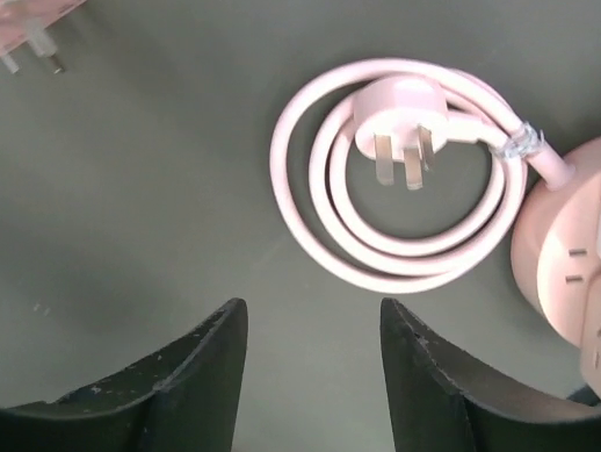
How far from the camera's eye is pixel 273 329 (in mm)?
235

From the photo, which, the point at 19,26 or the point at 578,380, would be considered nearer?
the point at 19,26

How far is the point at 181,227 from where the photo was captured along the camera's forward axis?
0.713ft

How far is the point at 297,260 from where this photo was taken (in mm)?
222

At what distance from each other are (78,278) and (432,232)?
174 mm

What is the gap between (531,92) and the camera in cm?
19.3

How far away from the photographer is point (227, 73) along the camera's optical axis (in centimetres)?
19.4

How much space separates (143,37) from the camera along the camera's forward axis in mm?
190

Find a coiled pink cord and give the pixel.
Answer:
(400, 109)

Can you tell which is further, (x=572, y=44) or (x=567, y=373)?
(x=567, y=373)

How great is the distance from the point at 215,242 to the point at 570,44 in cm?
17.8

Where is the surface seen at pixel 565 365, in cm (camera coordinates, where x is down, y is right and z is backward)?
(7.7, 14.7, -24.0)

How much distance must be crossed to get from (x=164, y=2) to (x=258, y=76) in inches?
1.78

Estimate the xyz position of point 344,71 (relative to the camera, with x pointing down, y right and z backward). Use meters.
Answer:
(-0.061, 0.017, -0.181)

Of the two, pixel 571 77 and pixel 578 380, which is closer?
pixel 571 77

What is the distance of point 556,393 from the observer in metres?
0.247

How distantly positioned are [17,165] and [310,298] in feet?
0.480

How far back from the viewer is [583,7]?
182mm
